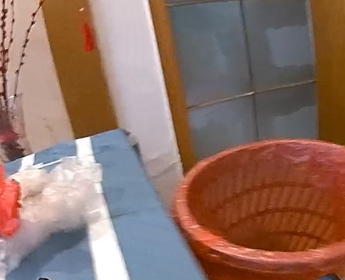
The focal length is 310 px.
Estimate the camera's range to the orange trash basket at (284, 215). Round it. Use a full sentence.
The camera sees the orange trash basket at (284, 215) at a depth of 51 centimeters.
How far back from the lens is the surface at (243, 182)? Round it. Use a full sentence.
The surface at (243, 182) is at a depth of 49 centimeters.
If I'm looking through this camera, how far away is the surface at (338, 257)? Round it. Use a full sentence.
The distance between the lens and the surface at (338, 257) is 23 centimeters.
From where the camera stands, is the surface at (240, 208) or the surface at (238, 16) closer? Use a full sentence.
Between the surface at (238, 16) and the surface at (240, 208), the nearer to the camera turns out to be the surface at (240, 208).
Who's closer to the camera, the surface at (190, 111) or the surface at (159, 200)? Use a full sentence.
Between the surface at (190, 111) and the surface at (159, 200), the one that comes first in depth is the surface at (159, 200).
